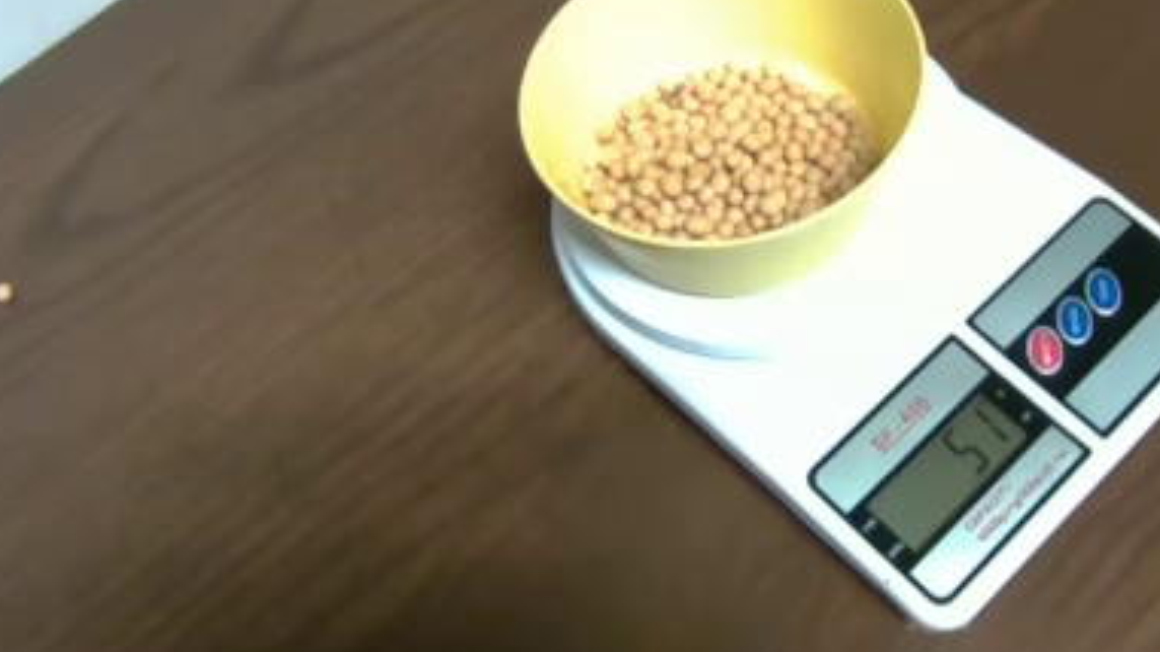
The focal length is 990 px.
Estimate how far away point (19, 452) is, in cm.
35.7
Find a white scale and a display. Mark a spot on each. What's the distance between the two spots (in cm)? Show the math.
White scale: pixel (930, 388), depth ≈ 30.3 cm
Display: pixel (975, 443), depth ≈ 29.7 cm
Gap across the image ≈ 2.1 cm
Depth gap = 30.3 - 29.7 = 0.6 cm
Distance = sqrt(gap across the image^2 + depth gap^2) = sqrt(2.1^2 + 0.6^2) = 2.2 cm
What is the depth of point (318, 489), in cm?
33.5
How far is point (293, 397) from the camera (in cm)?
35.3
